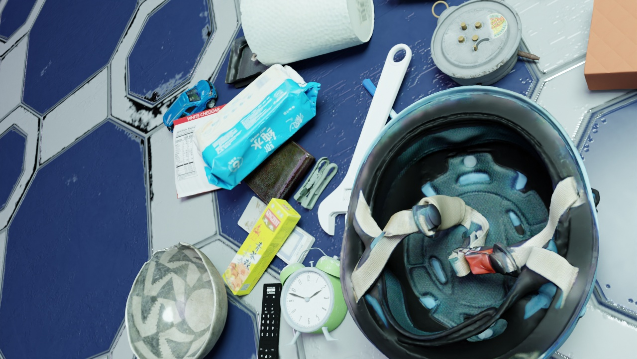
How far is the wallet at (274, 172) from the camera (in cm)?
69.6
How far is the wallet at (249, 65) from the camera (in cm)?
78.5
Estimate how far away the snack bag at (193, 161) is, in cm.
77.5
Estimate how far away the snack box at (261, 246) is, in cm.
64.6
